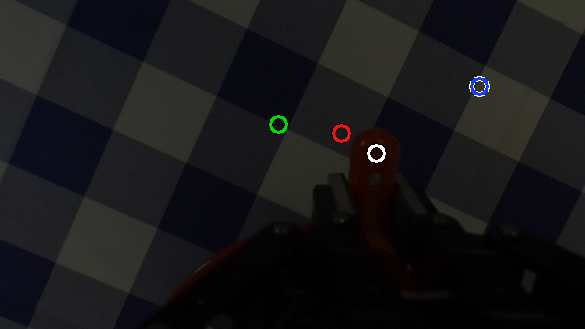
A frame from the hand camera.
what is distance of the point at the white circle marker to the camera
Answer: 15.1 cm
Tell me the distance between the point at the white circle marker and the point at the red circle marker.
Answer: 8.0 cm
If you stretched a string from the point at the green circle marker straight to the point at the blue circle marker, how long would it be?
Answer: 11.9 cm
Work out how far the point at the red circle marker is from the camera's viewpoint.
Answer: 23.0 cm
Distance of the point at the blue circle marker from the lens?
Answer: 23.2 cm
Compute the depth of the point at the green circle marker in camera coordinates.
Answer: 22.7 cm
